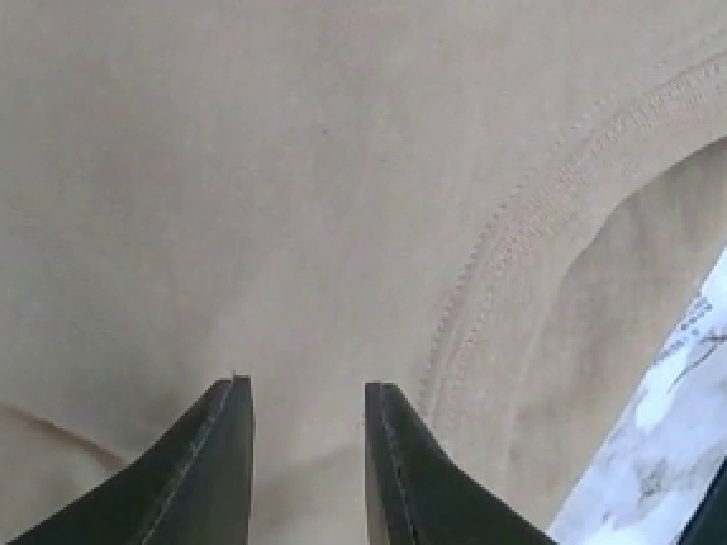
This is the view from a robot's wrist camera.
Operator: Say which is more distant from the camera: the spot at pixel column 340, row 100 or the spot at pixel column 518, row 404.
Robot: the spot at pixel column 518, row 404
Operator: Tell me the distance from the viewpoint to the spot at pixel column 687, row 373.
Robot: 24.0 cm
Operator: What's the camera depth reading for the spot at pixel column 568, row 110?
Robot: 20.0 cm
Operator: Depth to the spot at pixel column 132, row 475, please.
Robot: 10.4 cm
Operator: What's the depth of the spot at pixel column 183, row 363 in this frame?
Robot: 18.2 cm
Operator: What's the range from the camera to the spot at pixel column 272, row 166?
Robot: 18.0 cm
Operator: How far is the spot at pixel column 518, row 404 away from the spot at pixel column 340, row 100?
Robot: 7.7 cm
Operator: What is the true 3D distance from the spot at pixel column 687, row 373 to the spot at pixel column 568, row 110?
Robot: 7.9 cm
